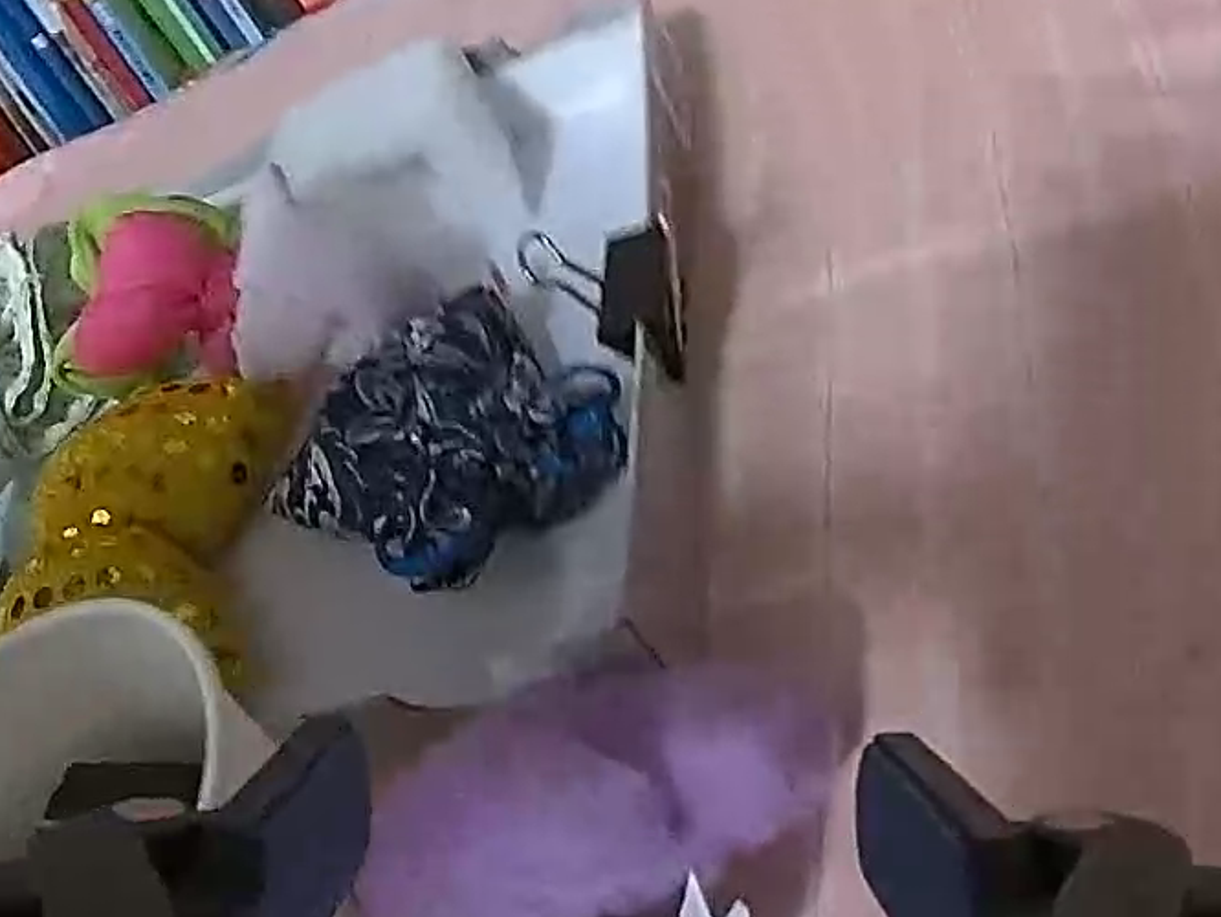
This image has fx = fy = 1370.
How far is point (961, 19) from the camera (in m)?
0.362
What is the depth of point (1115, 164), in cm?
29.8
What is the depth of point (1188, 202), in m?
0.280
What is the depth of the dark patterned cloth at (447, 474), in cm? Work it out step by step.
Actual size ≈ 6.2 cm
Endpoints: (382, 572), (534, 345)
Size in pixels = √((534 − 382)² + (572 − 345)²) = 273 px
Distance = focal length × actual size ÷ size in pixels = 1370 × 6.2 ÷ 273 = 31.1 cm
